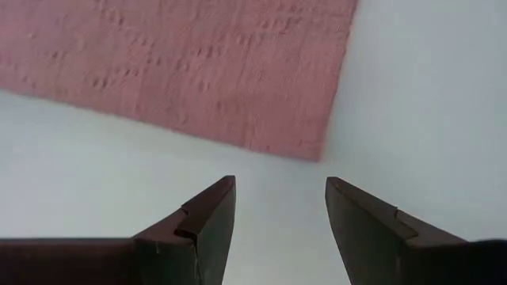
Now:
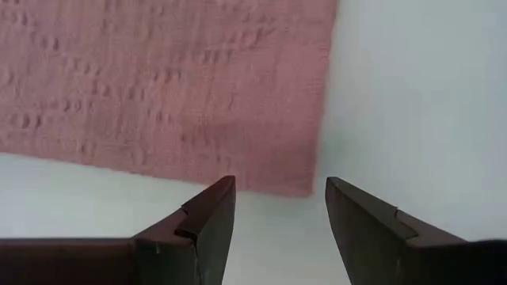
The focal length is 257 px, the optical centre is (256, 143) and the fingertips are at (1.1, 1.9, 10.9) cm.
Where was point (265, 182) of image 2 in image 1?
[282, 145]
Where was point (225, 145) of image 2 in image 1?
[252, 112]
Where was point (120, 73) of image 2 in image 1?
[171, 47]
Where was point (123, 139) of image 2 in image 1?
[169, 102]
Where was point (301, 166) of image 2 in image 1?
[314, 133]
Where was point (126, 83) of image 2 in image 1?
[175, 56]
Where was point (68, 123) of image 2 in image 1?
[127, 85]
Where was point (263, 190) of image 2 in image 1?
[279, 153]
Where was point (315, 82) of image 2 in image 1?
[332, 66]
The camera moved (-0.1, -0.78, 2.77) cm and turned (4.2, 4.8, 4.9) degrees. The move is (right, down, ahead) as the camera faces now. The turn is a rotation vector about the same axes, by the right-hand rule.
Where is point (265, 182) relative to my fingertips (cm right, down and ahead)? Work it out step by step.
Same point in image 1: (282, 145)
Lens distortion: small
With the camera's turn undone = (282, 145) rotated by (-4.2, -4.8, -4.9) degrees = (261, 163)
Parallax in y = 163 - 182 = -19 px
Pixels from centre = 163 - 143 = 20 px
Depth = (focal length * move down - pixels from centre * move ahead) / parallax = (257 * (-0.78) - 20 * 2.77) / (-19) = (-200.46 - 55.4) / (-19) = -255.86 / (-19) = 13.5 cm
Right of the camera = (x - centre x) * depth / focal length = (265 - 256) * 13.5 / 257 = 0.5 cm
Down from the camera = (y - centre y) * depth / focal length = (182 - 143) * 13.5 / 257 = 2.0 cm
From the fingertips = (right, down, depth) - fingertips = (0.5, 2.0, 13.5) - (1.1, 1.9, 10.9) = (-0.6, 0.1, 2.6) cm
Between the fingers? no
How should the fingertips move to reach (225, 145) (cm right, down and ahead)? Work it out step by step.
Same point in image 1: (252, 112)
Lens distortion: small
With the camera's turn undone = (252, 112) rotated by (-4.2, -4.8, -4.9) degrees = (229, 132)
Parallax in y = 132 - 145 = -13 px
Pixels from centre = 132 - 143 = -11 px
Depth = (focal length * move down - pixels from centre * move ahead) / parallax = (257 * (-0.78) - (-11) * 2.77) / (-13) = (-200.46 - (-30.47)) / (-13) = -169.99 / (-13) = 13.1 cm
Right of the camera = (x - centre x) * depth / focal length = (225 - 256) * 13.1 / 257 = -1.6 cm
Down from the camera = (y - centre y) * depth / focal length = (145 - 143) * 13.1 / 257 = 0.1 cm
From the fingertips = (right, down, depth) - fingertips = (-1.6, 0.1, 13.1) - (1.1, 1.9, 10.9) = (-2.7, -1.8, 2.2) cm
Between the fingers? no
